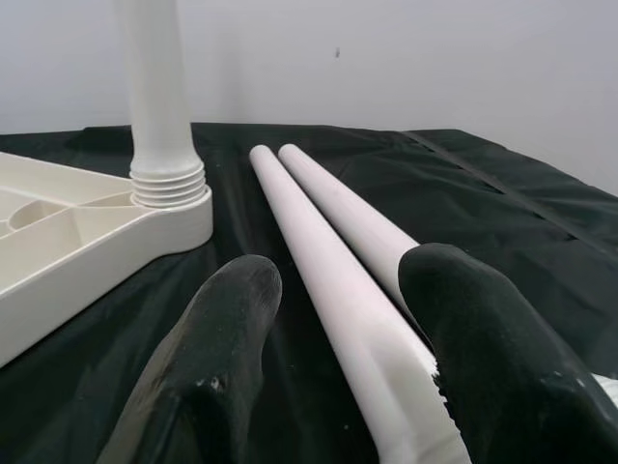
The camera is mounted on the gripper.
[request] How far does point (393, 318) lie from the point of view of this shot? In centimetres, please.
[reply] About 14.8 cm.
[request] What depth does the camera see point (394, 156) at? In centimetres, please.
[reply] About 44.2 cm.
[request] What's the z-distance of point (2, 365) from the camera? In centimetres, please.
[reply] About 16.7 cm.
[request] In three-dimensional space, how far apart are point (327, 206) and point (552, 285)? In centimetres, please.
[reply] About 14.4 cm.
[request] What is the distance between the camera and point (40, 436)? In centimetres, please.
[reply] About 13.8 cm.
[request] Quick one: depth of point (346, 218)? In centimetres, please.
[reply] About 24.2 cm.
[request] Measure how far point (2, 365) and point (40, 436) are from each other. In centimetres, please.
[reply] About 4.9 cm.
